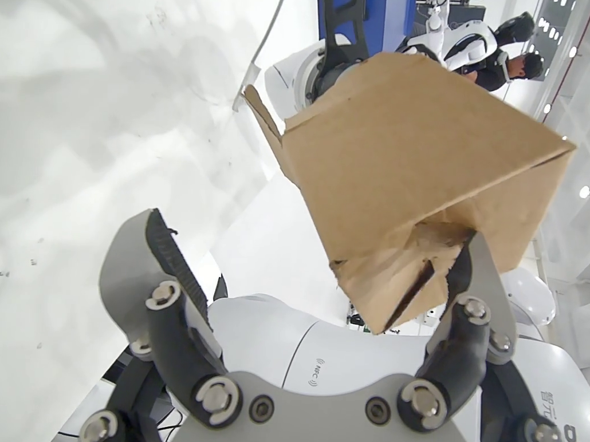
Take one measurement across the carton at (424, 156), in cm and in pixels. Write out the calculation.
True size ≈ 8.0 cm
Edge pixels: (310, 213), (519, 110)
Apparent size = √((519 − 310)² + (213 − 110)²) = 233 px
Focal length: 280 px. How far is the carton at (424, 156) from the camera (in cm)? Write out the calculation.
Distance = focal length × true size / apparent size = 280 × 8.0 / 233 = 9.6 cm
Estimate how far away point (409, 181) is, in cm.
9.2
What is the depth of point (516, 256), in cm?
11.8
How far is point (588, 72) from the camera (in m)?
4.88
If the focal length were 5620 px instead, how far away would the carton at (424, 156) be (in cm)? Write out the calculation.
Distance = focal length × true size / apparent size = 5620 × 8.0 / 233 = 193.0 cm
